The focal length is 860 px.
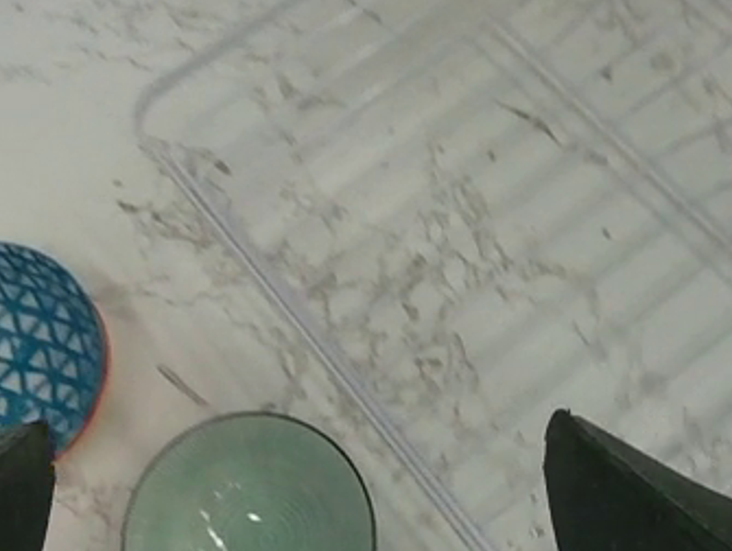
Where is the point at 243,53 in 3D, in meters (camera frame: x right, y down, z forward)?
(-0.077, -0.137, 0.539)

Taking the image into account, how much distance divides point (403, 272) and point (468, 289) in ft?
0.12

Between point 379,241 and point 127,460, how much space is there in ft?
0.59

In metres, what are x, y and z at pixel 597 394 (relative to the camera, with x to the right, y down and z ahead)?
(0.116, 0.061, 0.438)

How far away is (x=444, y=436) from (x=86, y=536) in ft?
0.63

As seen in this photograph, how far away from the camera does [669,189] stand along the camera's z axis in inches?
18.95

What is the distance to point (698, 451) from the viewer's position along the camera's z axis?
1.390 ft

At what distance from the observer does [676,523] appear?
9.7 cm

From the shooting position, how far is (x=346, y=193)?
494mm

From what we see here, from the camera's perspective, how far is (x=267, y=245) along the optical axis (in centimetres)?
48.4

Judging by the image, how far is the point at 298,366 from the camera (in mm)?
454

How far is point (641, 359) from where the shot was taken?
44.4cm

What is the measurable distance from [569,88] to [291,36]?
0.561 feet

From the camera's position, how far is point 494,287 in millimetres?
465

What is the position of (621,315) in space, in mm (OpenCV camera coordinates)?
(132, 22, 454)

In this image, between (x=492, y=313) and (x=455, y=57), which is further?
(x=455, y=57)

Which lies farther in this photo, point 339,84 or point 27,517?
point 339,84

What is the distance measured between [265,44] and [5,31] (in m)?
0.18

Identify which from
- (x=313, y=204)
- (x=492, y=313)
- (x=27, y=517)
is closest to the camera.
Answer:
(x=27, y=517)

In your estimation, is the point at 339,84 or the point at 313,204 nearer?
the point at 313,204

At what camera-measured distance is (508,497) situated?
0.42 meters

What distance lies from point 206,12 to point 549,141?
0.762ft

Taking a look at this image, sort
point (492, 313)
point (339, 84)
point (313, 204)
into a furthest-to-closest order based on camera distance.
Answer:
point (339, 84)
point (313, 204)
point (492, 313)
